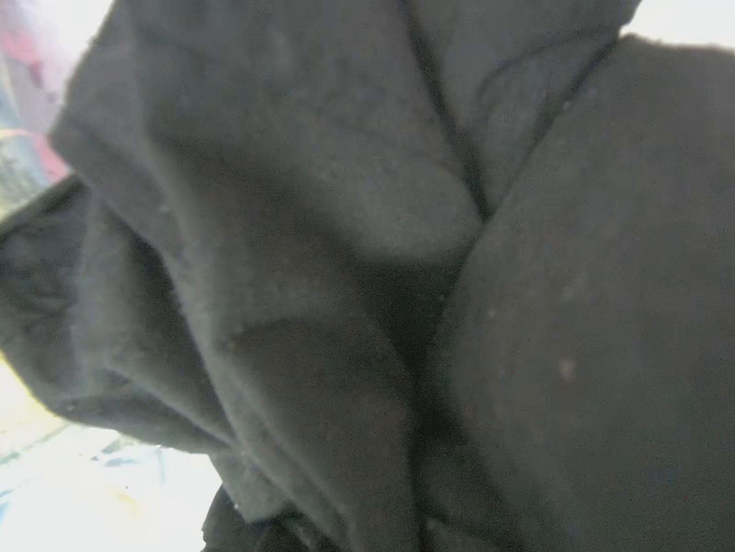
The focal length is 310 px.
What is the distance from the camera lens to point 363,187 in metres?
0.062

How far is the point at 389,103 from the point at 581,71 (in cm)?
3.8

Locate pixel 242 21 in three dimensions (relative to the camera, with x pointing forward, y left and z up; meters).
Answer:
(0.053, 0.022, 0.041)

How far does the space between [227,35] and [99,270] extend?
1.89 inches

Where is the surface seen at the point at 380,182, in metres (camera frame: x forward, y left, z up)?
(0.062, -0.002, 0.017)

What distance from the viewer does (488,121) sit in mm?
65

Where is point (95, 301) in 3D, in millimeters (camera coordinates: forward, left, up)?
(59, 54, -5)

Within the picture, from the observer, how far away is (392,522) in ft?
0.205

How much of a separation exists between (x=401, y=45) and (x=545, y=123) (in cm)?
3.3

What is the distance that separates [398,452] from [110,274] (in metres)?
0.069

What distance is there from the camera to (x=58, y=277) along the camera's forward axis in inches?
2.52

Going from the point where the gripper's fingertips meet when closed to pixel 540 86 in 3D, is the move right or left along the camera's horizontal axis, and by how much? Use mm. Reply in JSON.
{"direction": "right", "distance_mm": 32}

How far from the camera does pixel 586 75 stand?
2.46 inches

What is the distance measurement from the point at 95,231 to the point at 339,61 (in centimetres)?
5.7

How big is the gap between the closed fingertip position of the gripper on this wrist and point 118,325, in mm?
75

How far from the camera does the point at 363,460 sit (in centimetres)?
6.5

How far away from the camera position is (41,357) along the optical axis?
0.064 m

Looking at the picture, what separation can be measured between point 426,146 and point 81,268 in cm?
7.3

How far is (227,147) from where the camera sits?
0.057m

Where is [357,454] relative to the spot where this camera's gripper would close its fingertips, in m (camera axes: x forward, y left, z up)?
(-0.029, 0.004, 0.017)

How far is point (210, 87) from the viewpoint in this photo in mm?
56
